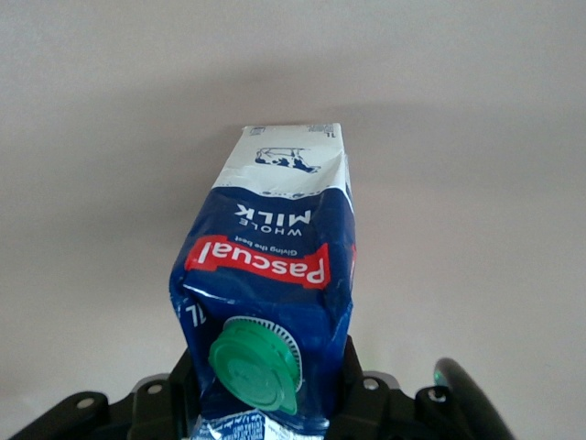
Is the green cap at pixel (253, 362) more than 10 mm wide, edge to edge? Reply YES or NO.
YES

